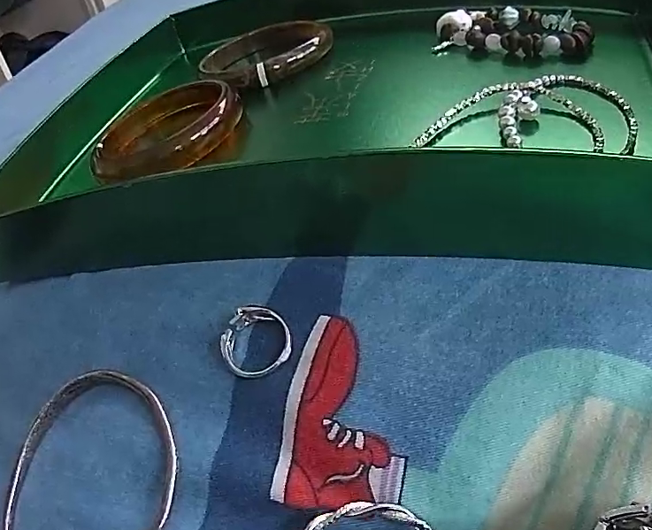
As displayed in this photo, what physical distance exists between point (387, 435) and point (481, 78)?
16.9 cm

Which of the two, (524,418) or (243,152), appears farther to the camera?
(243,152)

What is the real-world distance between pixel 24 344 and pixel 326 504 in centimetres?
14.5

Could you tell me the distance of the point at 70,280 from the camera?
20.2 cm

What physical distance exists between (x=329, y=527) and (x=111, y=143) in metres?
0.215

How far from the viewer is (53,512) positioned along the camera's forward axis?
5.17 inches

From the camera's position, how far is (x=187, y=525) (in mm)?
116

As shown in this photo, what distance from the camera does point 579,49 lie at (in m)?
0.224

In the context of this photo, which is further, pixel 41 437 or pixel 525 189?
pixel 41 437

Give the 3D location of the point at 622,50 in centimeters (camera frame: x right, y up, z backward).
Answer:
(13.3, 11.4, -22.5)

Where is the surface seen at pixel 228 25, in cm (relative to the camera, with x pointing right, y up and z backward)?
(-7.2, 16.6, -34.6)

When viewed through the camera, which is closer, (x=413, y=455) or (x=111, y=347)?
(x=413, y=455)

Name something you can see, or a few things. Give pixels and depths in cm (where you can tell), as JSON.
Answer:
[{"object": "small open ring", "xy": [256, 341]}, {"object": "silver chain", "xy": [542, 111]}, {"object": "beaded bracelet", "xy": [516, 31]}, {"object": "thin silver bangle", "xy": [91, 487]}, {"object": "green tray", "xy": [348, 221], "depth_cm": 15.0}]

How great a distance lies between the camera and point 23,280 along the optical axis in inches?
8.68

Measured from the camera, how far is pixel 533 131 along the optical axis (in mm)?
183

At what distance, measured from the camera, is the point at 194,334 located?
155mm

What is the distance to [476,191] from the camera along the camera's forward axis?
131 mm
